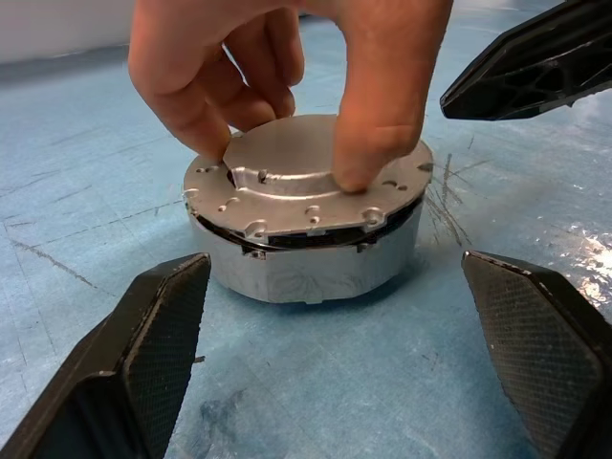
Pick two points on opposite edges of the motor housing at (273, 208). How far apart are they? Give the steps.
Real size ≈ 8.1 cm
Endpoints: (186, 208), (422, 208)
Apparent size = 422 - 186 = 236 px
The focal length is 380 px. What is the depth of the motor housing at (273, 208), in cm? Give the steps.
Distance = focal length * real size / apparent size = 380 * 8.1 / 236 = 13.0 cm
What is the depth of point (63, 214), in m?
0.198
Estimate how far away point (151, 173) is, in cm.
22.9
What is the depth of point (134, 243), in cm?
17.6
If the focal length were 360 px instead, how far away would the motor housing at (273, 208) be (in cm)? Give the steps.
Distance = focal length * real size / apparent size = 360 * 8.1 / 236 = 12.4 cm
